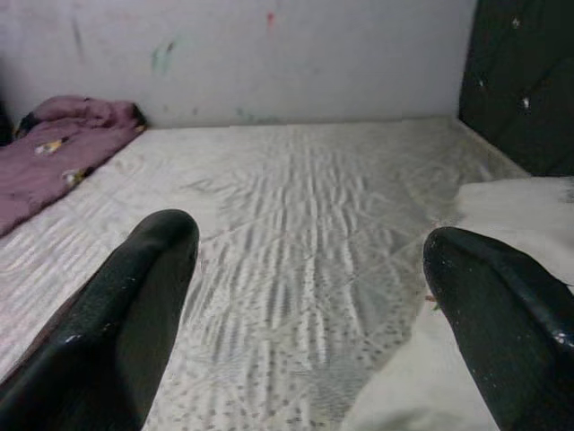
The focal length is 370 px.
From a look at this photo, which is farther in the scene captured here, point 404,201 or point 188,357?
point 404,201

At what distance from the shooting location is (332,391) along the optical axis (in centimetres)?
47.1

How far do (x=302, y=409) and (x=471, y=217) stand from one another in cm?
38.6

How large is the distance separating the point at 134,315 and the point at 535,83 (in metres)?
1.115

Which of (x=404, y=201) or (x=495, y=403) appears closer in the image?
(x=495, y=403)

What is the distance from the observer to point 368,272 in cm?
66.7

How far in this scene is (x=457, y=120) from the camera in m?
1.339

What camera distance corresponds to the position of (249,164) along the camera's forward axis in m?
1.110

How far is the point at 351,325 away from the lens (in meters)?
0.563

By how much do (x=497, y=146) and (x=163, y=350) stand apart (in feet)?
4.000

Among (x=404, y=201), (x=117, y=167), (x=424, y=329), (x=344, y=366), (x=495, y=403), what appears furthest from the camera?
(x=117, y=167)

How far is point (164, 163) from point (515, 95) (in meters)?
1.032

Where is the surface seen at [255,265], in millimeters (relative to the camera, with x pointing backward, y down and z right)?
(-699, 95, -64)

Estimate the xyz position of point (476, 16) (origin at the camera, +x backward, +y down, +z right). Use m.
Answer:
(-1.180, -0.644, 0.610)

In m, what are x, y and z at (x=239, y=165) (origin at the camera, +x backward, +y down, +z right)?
(-1.107, -0.150, -0.150)

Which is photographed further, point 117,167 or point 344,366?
point 117,167

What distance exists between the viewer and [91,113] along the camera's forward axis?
1383 mm

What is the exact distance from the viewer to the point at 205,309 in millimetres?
605

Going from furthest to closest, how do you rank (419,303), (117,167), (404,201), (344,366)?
(117,167)
(404,201)
(419,303)
(344,366)

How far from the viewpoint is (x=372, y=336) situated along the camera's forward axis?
543 millimetres

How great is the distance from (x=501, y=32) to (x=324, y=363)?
3.468 ft

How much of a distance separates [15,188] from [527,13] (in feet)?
4.686

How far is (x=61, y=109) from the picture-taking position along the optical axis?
139.0cm
